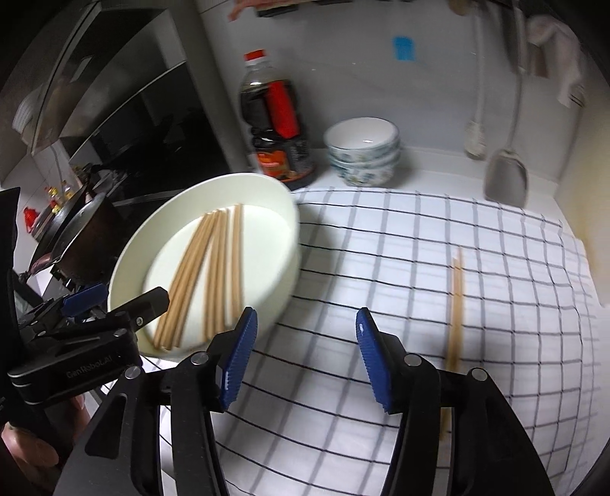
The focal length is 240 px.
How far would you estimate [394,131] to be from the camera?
0.30 metres

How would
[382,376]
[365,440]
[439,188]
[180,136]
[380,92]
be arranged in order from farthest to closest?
[180,136] > [439,188] > [380,92] > [365,440] > [382,376]

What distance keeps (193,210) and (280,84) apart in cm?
25.6

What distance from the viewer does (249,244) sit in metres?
0.32

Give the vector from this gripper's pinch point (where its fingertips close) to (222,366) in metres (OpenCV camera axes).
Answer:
(-0.031, 0.001, -0.055)

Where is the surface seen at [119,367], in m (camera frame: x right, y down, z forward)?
(-0.085, 0.049, 0.074)

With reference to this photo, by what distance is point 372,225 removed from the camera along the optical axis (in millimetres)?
323

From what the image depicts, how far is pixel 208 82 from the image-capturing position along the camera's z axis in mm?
321

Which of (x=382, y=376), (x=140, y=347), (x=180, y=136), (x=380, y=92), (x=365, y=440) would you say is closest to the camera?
(x=382, y=376)

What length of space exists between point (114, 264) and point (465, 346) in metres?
0.56

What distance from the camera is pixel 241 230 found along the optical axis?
34.1 cm

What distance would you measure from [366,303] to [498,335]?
0.17 m

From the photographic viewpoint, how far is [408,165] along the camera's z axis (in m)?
0.40

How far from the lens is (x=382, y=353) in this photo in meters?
0.08

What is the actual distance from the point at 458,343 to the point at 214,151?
51.4cm

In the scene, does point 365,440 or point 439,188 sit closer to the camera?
point 365,440

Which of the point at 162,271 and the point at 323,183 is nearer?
the point at 162,271

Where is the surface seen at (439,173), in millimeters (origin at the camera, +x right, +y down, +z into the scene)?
(258, -169, 383)

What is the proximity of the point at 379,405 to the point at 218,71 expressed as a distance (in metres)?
0.59

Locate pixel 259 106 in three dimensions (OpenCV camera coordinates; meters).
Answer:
(-0.073, -0.242, 0.306)

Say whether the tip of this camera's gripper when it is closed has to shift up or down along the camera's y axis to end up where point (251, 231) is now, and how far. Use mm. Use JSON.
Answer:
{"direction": "up", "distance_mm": 79}

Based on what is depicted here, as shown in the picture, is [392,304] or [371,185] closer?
[392,304]

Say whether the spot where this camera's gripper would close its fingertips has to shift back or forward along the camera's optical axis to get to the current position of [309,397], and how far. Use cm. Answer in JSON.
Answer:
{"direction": "forward", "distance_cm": 7.6}

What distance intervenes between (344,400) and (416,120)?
0.44m

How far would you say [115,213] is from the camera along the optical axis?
0.35 metres

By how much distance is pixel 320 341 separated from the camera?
0.24 metres

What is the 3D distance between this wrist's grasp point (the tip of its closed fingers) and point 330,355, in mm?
121
